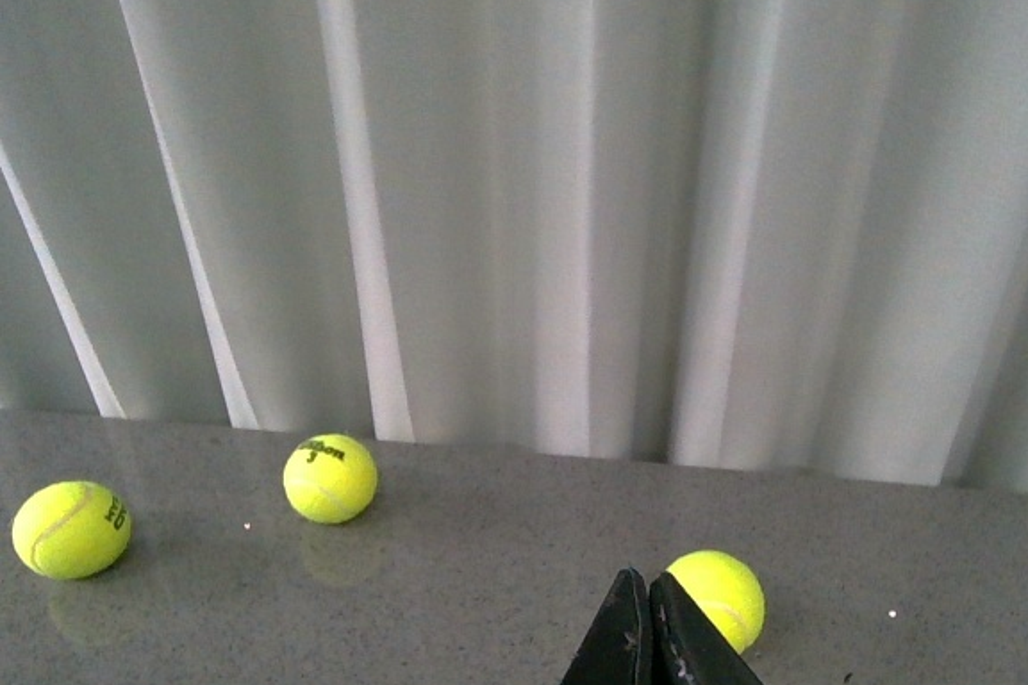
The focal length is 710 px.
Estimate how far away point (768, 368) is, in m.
0.599
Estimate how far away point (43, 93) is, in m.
0.536
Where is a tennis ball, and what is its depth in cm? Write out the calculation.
Pixel: (74, 525)
Opposite edges: (72, 482), (72, 578)
Apparent span = 578 − 482 = 96 px
Physical span ≈ 6.6 cm
Depth = focal length × physical span / apparent span = 710 × 6.6 / 96 = 48.8 cm
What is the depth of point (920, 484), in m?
0.640
